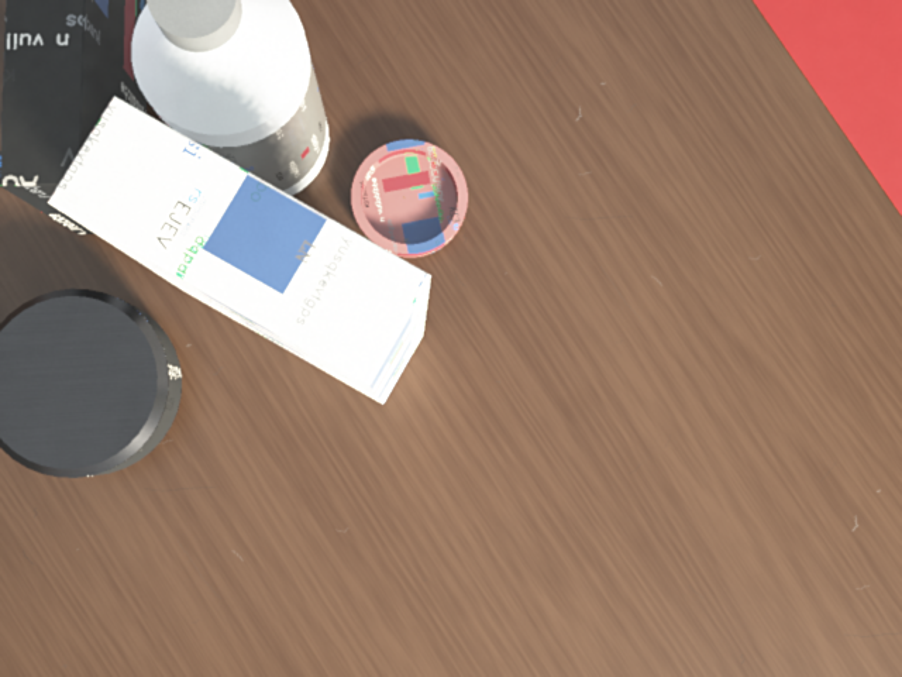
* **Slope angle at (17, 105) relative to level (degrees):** 0
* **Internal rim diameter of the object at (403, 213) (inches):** 1.8
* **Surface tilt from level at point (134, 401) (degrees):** 0
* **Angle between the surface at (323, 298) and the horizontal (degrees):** 0
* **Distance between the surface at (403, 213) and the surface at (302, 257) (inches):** 7.6
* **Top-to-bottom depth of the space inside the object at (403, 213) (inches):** 0.4
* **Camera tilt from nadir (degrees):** 6
